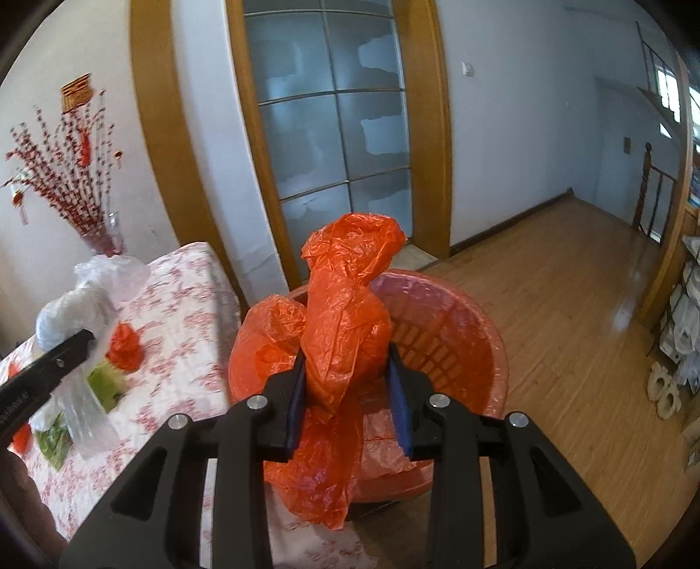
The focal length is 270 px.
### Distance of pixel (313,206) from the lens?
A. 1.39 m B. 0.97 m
A. 1.39 m

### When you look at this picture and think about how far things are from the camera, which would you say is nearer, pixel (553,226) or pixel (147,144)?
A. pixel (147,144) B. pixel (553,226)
A. pixel (147,144)

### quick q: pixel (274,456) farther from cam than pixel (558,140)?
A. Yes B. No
B. No

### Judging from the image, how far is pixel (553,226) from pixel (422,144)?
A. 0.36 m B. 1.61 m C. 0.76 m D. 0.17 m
B. 1.61 m

